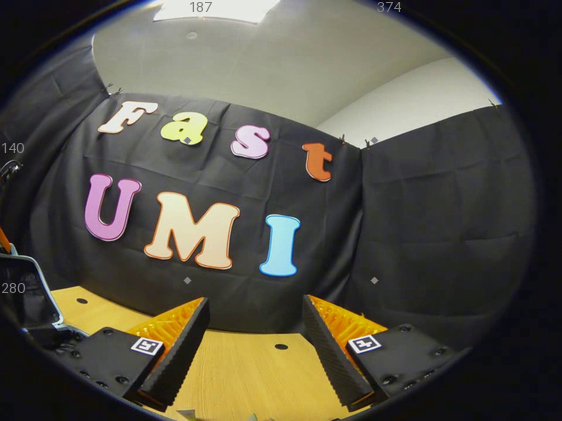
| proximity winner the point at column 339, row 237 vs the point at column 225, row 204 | the point at column 225, row 204 |
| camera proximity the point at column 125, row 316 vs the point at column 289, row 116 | the point at column 125, row 316 |
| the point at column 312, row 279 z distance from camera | 81.4 cm |
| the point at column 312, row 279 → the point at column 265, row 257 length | 26.6 cm |
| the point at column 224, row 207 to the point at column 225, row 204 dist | 1.2 cm |
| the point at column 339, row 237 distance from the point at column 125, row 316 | 109.4 cm |
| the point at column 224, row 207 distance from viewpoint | 73.4 cm |
